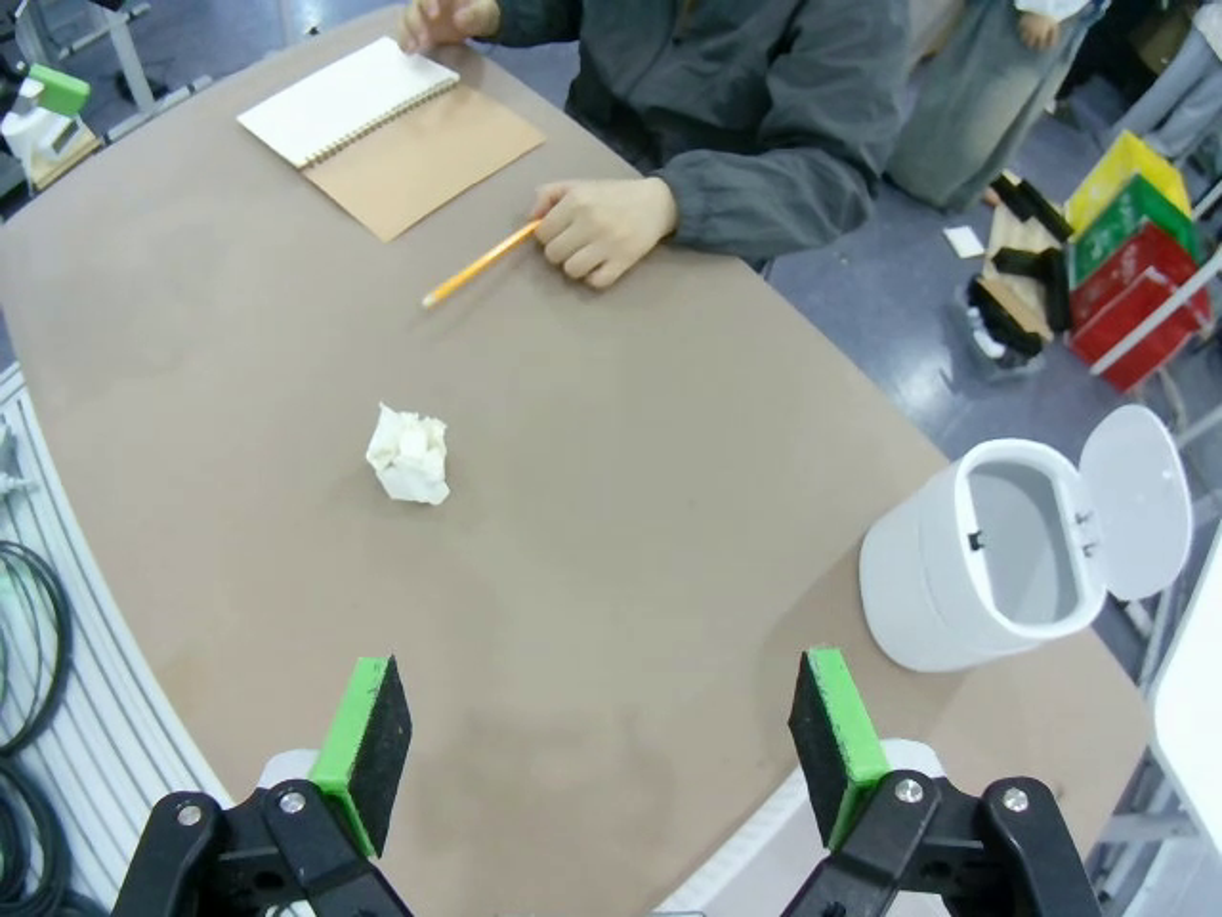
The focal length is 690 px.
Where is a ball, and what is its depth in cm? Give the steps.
Position in the image: (411, 457)
Edge pixels: (400, 499), (423, 416)
Size in pixels = sqrt((423 - 400)^2 + (499 - 416)^2) = 86 px
True size ≈ 6.0 cm
Distance from the camera = focal length * true size / size in pixels = 690 * 6.0 / 86 = 48.1 cm
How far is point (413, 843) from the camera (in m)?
0.39
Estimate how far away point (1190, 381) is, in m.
2.03
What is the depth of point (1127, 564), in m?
0.35
